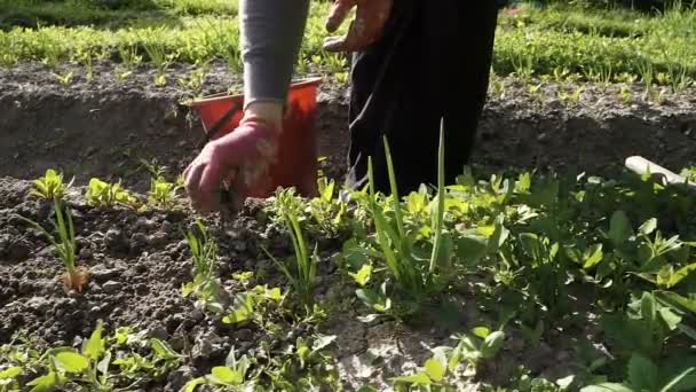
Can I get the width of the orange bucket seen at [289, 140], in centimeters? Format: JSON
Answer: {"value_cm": 27.5}
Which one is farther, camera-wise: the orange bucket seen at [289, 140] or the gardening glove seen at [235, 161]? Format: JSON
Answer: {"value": "orange bucket"}
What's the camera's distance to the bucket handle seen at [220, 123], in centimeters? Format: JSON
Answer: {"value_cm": 224.5}
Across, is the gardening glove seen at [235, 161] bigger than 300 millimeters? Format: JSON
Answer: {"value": false}
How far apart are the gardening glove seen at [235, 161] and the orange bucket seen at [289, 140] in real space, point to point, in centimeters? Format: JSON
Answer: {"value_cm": 73.2}
